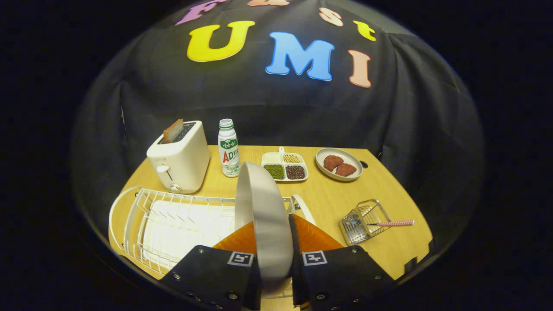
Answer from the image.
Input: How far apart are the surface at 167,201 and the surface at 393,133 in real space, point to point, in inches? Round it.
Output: 48in
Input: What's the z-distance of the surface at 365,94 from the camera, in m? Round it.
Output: 0.66m
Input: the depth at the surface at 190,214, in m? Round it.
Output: 0.27m
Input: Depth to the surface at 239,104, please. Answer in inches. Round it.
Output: 23in
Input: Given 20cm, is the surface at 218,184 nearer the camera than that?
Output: no
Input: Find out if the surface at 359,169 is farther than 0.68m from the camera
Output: no
